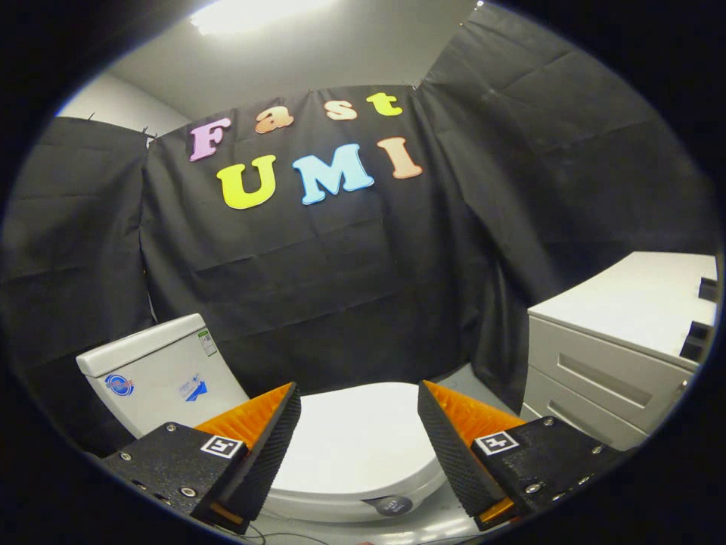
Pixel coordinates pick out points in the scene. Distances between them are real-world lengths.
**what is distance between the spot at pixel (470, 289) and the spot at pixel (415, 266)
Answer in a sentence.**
The spot at pixel (470, 289) and the spot at pixel (415, 266) are 0.33m apart.

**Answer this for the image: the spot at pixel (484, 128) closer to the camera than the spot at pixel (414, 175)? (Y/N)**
Y

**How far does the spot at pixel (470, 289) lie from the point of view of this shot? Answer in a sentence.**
Measured from the camera, the spot at pixel (470, 289) is 1.22m away.

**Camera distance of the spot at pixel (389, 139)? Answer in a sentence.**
Looking through the camera, the spot at pixel (389, 139) is about 1.29m away.

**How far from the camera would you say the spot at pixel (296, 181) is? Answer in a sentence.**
From the viewpoint of this photo, the spot at pixel (296, 181) is 1.21m away.

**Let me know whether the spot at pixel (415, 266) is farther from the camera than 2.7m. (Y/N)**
N

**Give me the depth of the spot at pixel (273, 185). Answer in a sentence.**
In camera coordinates, the spot at pixel (273, 185) has a depth of 1.19m.

